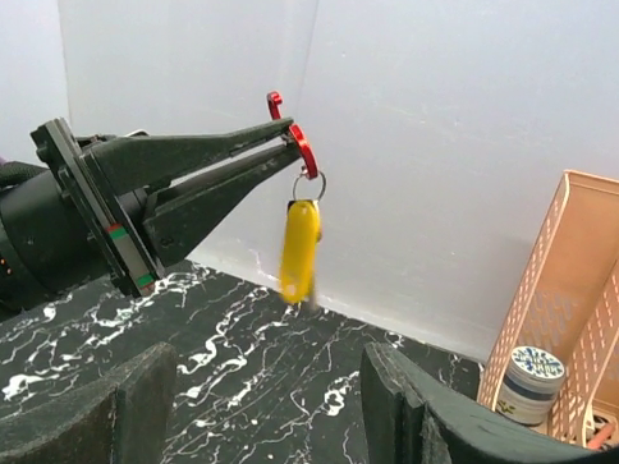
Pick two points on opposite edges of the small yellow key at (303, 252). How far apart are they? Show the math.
Physical size ≈ 1.4 cm
Edge pixels: (283, 249), (315, 254)
Size in pixels = √((315 - 283)² + (254 - 249)²) = 32 px
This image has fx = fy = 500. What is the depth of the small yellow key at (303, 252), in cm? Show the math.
Depth = focal length × physical size / size in pixels = 500 × 1.4 / 32 = 21.9 cm
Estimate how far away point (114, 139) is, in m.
0.199
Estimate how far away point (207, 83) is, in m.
0.720
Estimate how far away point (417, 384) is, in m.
0.104
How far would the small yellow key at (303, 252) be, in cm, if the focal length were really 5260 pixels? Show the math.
Depth = focal length × physical size / size in pixels = 5260 × 1.4 / 32 = 230.1 cm
